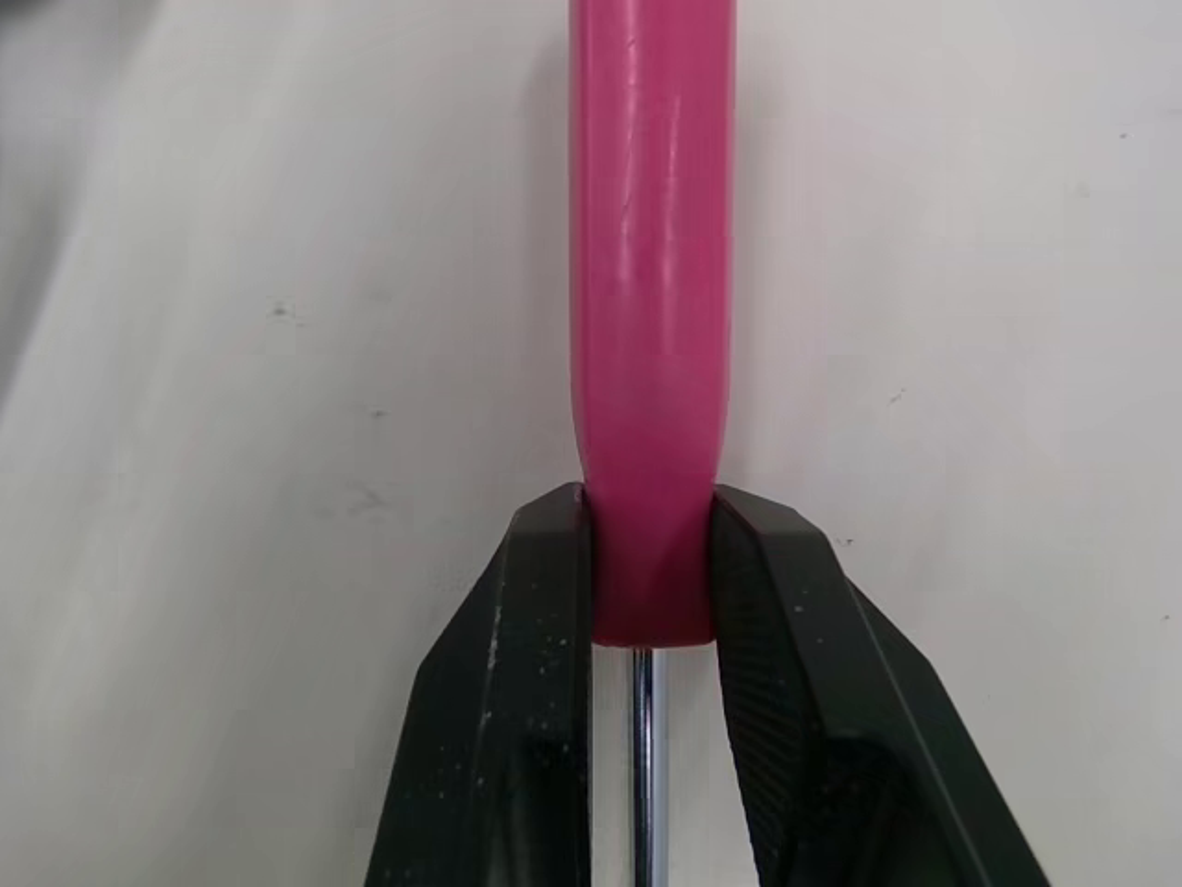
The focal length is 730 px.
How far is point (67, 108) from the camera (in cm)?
10.5
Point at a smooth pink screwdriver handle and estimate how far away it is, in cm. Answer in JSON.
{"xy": [654, 60], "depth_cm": 8.2}
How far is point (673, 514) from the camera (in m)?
0.09
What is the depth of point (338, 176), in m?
0.11
